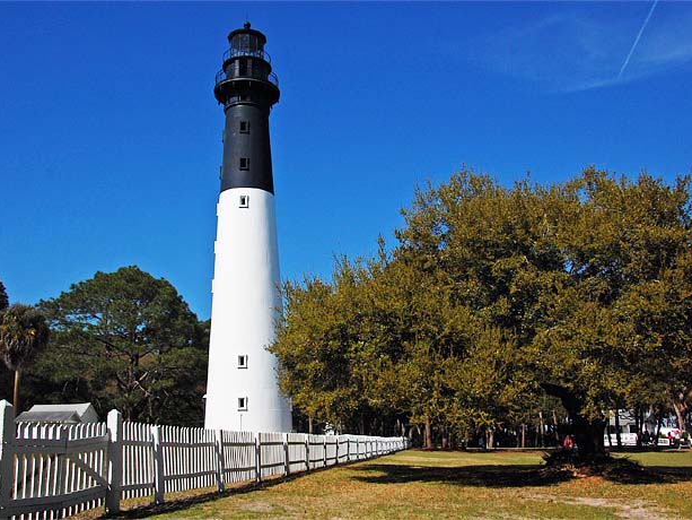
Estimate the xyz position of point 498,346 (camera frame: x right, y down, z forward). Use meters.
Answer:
(3.62, 2.05, 16.70)

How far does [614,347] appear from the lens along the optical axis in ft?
53.8

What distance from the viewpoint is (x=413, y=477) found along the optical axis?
20576mm

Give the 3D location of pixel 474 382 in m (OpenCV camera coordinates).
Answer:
(2.92, 2.78, 15.97)

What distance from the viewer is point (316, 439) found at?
2503 centimetres

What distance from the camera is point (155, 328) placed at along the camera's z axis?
47.4m

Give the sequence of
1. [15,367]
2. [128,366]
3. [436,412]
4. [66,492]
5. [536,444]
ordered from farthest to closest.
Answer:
[536,444] > [128,366] > [15,367] > [436,412] > [66,492]

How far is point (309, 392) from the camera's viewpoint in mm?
19126

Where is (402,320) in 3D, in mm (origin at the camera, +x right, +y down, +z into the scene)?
(1405, 1504, 17530)

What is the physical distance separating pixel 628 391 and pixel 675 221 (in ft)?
16.8

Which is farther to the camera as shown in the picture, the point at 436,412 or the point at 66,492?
the point at 436,412

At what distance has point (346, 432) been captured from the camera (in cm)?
5672

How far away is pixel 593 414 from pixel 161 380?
3360 centimetres

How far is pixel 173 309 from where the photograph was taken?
4776cm

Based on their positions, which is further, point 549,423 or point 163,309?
point 549,423

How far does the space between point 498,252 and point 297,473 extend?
940 cm

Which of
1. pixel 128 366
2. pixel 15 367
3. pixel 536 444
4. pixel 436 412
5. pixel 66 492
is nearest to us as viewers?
pixel 66 492

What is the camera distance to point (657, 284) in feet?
55.7

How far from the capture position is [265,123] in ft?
99.0

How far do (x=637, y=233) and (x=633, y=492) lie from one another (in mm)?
6167

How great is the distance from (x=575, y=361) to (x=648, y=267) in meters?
3.34

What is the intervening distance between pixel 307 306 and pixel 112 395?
1202 inches
